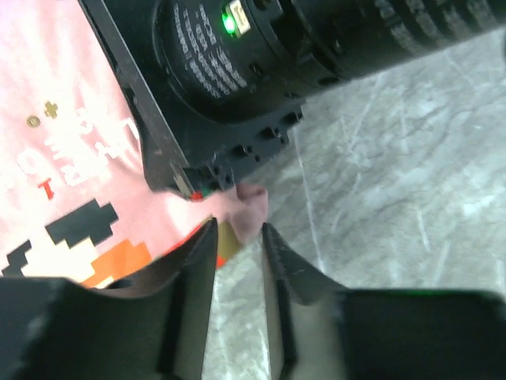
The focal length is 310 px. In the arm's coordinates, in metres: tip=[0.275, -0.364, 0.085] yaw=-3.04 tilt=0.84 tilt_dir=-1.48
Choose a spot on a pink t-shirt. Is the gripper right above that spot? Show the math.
Pink t-shirt: pixel (83, 219)
Spot straight below the gripper: (242, 216)
Offset right in the image ≈ -0.099 m
Offset up in the image ≈ -0.002 m
Image right, in the arm's axes = (cos(yaw), sin(yaw)) = (cos(-3.04), sin(-3.04)) = (-0.995, -0.101)
Image up, in the arm's axes = (-sin(yaw), cos(yaw)) = (0.101, -0.995)
Move = offset right × image right + offset up × image up = -0.099 × (-0.995, -0.101) + (-0.002) × (0.101, -0.995) = (0.098, 0.012) m
Target = tip + move = (0.275, -0.364) + (0.098, 0.012) = (0.373, -0.352) m
Length of the move = √(0.098² + 0.012²) = 0.099 m
Lined up (within 0.02 m)? 0.099 ≥ 0.02, so no
